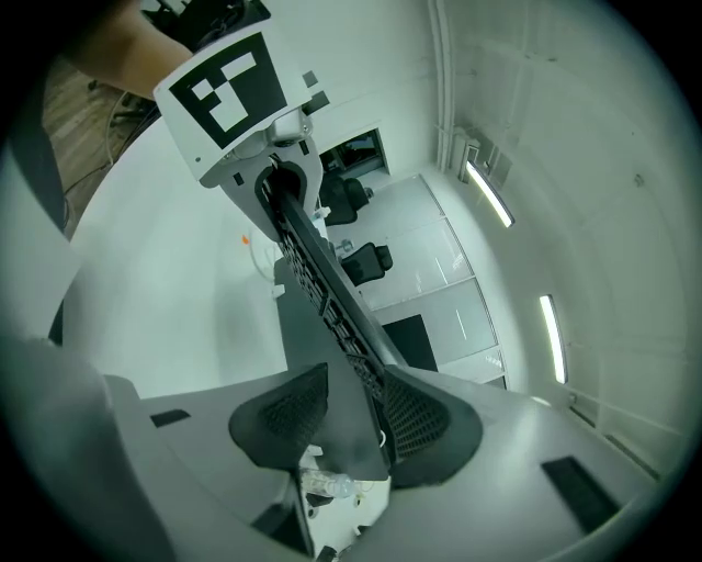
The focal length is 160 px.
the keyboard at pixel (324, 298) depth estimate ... 5.7 in
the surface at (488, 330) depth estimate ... 85.8 in
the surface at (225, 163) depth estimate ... 3.8 in
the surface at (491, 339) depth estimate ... 84.0 in
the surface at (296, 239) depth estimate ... 5.9 in
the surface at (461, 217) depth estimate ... 101.3 in
